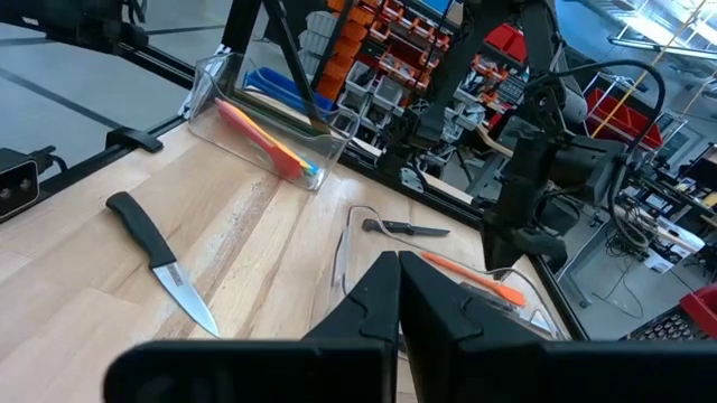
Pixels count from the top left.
Input: dist point [67, 231] to point [100, 386] in m? Round it.
Output: about 0.16m
Input: What's the camera's distance to point [351, 185] in m? Round it.
Output: about 0.68m
Input: Along the optical axis, what's the offset from point [100, 386] to point [43, 273] in m? Round it.
Output: about 0.04m
Input: What's the length of the vector from point [390, 269] to point [351, 185] in m? Round it.
Output: about 0.59m
